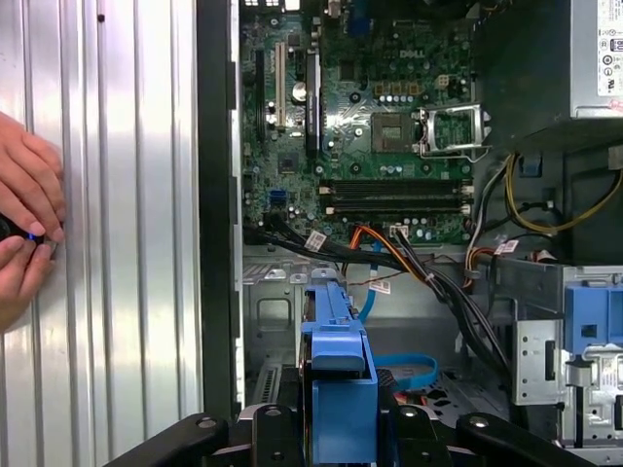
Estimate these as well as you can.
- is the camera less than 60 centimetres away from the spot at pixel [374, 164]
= yes
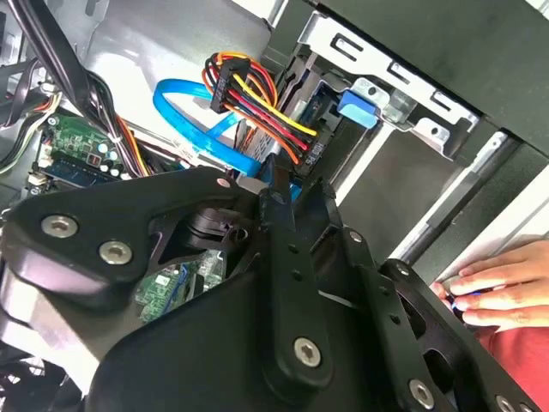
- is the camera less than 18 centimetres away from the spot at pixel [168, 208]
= yes
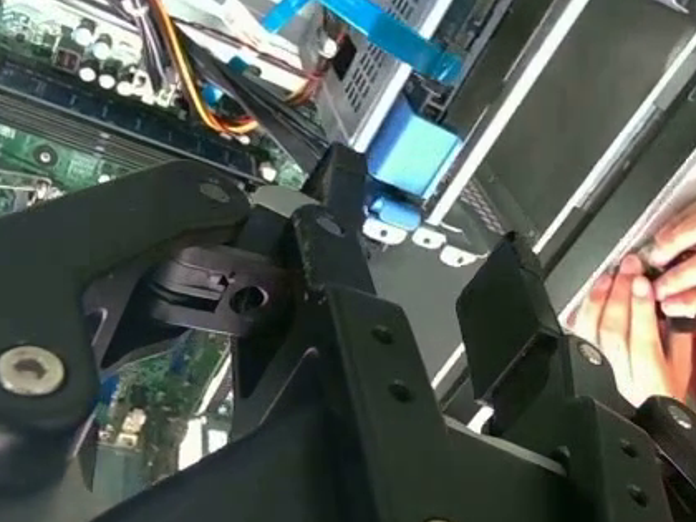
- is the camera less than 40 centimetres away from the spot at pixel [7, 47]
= yes
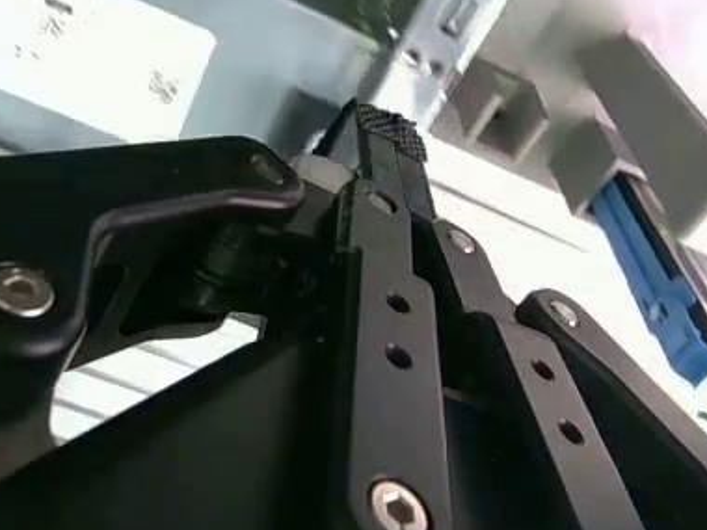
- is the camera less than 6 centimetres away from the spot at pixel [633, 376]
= no
